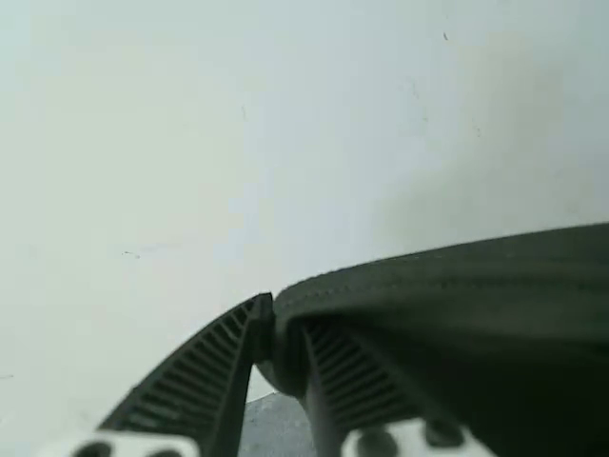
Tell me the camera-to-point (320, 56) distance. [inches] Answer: 10 in.
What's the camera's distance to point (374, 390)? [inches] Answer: 4 in.
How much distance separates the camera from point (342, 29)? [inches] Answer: 10 in.
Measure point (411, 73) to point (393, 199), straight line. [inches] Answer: 3 in.
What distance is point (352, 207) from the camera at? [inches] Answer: 12 in.
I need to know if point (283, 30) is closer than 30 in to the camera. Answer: Yes.
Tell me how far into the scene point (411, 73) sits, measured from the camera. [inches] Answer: 11 in.
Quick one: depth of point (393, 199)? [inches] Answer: 12 in.
